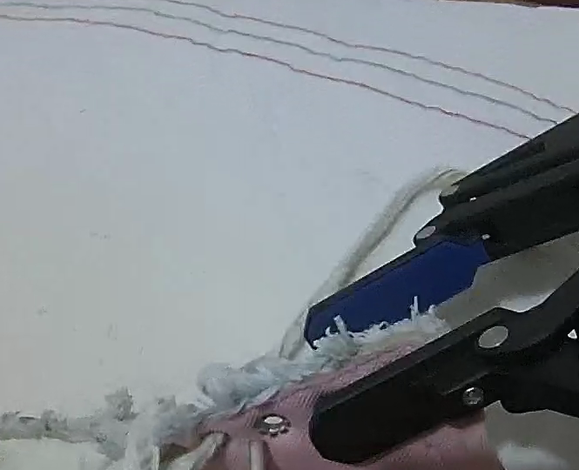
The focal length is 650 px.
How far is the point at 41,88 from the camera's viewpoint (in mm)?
427

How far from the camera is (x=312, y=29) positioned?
1.292 ft

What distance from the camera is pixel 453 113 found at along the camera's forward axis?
339mm

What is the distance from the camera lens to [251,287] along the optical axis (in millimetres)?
311

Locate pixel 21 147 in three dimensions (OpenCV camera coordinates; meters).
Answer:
(-0.174, -0.063, 0.401)

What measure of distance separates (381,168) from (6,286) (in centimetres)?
21.7

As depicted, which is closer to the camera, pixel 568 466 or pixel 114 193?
pixel 568 466

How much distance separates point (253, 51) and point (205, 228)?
0.129m

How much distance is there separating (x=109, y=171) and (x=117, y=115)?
0.146ft

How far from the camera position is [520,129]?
0.325m

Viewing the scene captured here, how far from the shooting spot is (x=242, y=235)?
12.95 inches

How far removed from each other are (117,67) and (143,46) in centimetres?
2.3

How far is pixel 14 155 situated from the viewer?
400 millimetres

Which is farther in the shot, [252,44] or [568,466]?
[252,44]

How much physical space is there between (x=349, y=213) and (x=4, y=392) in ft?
0.657

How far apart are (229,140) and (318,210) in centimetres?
7.3

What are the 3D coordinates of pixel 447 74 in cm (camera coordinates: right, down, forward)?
(8.8, -9.2, 35.2)

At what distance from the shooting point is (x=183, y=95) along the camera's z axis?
0.390 m

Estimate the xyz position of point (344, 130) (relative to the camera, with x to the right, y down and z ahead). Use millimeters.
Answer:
(30, -57, 349)

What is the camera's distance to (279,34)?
399 mm
